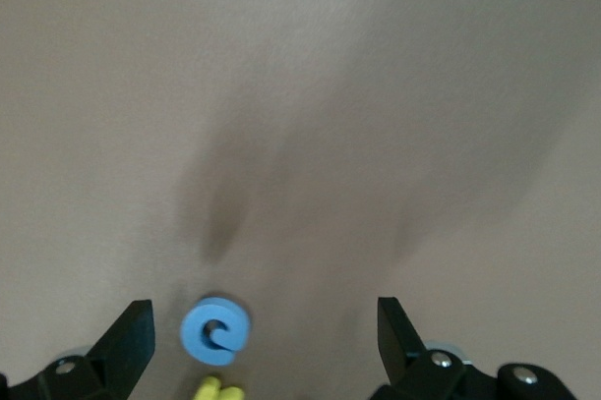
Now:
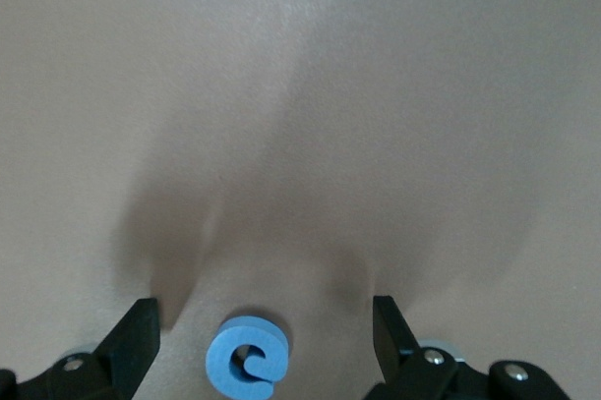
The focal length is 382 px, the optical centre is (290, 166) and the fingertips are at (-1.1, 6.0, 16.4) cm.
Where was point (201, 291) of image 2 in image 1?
[183, 274]
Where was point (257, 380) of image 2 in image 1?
[220, 348]
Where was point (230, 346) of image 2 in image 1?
[202, 319]
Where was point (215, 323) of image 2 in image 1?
[192, 300]
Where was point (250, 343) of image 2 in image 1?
[217, 319]
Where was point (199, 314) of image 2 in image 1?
[179, 292]
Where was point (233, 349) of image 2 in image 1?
[205, 322]
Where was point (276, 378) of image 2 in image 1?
[236, 348]
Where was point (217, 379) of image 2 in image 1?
[189, 345]
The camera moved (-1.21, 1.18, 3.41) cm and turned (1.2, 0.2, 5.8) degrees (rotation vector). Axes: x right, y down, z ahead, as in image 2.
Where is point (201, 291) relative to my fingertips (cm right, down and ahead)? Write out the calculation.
In image 1: (183, 274)
Lens distortion: small
With the camera's turn undone = (183, 274) rotated by (-1.2, -0.2, -5.8) degrees = (193, 293)
Parallax in x = 193 - 201 = -8 px, too small to triangulate
Estimated depth ≈ 15.1 cm
Right of the camera = (x - centre x) * depth / focal length = (201 - 290) * 15.1 / 382 = -3.5 cm
Down from the camera = (y - centre y) * depth / focal length = (291 - 166) * 15.1 / 382 = 4.9 cm
Offset = (right, down, depth) - fingertips = (-3.5, 4.9, 15.1) - (-1.1, 6.0, 16.4) = (-2.4, -1.1, -1.3) cm
Between the fingers? maybe
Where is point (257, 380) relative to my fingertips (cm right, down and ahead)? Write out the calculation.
In image 1: (220, 348)
Lens distortion: small
With the camera's turn undone = (220, 348) rotated by (-1.2, -0.2, -5.8) degrees = (237, 364)
Parallax in x = 237 - 257 = -20 px
Pixels from centre = 237 - 290 = -53 px
Depth = (focal length * move right - pixels from centre * move ahead) / parallax = (382 * (-1.21) - (-53) * 3.41) / (-20) = (-462.22 - (-180.73)) / (-20) = -281.49 / (-20) = 14.1 cm
Right of the camera = (x - centre x) * depth / focal length = (257 - 290) * 14.1 / 382 = -1.2 cm
Down from the camera = (y - centre y) * depth / focal length = (380 - 166) * 14.1 / 382 = 7.9 cm
Offset = (right, down, depth) - fingertips = (-1.2, 7.9, 14.1) - (-1.1, 6.0, 16.4) = (-0.1, 1.9, -2.3) cm
Between the fingers? maybe
